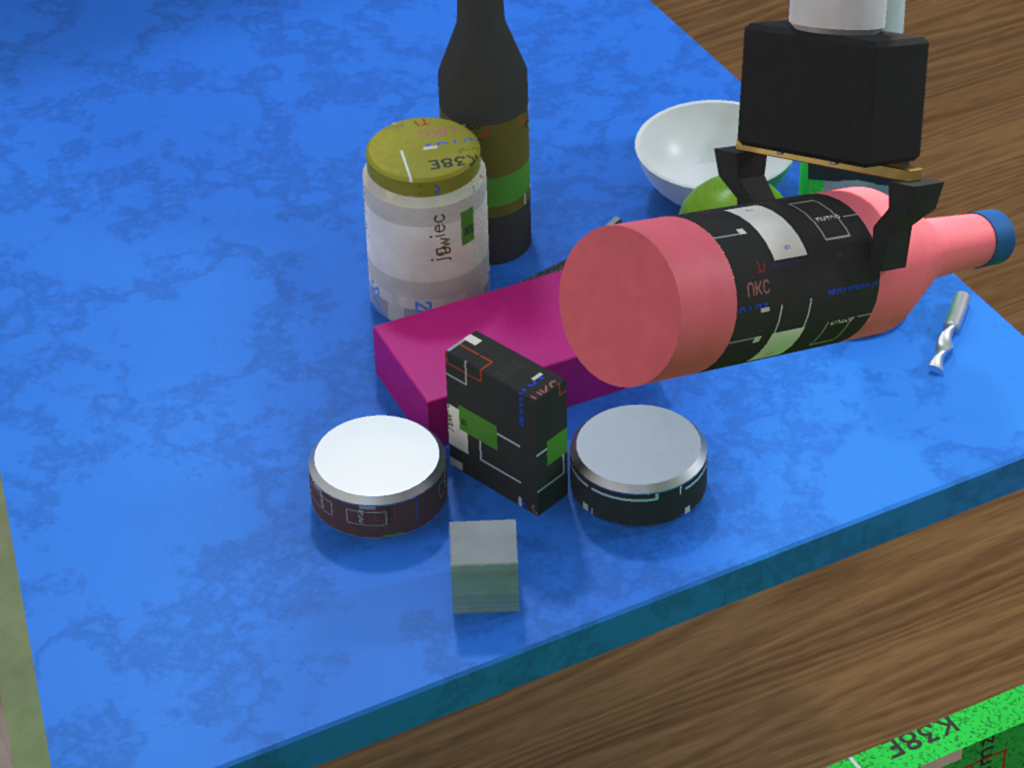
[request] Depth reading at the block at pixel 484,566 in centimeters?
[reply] Around 173 centimetres.
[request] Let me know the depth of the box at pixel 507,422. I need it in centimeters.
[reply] Around 179 centimetres.
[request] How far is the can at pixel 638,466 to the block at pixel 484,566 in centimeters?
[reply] Around 13 centimetres.
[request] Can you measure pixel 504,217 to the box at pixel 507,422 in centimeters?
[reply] Around 25 centimetres.
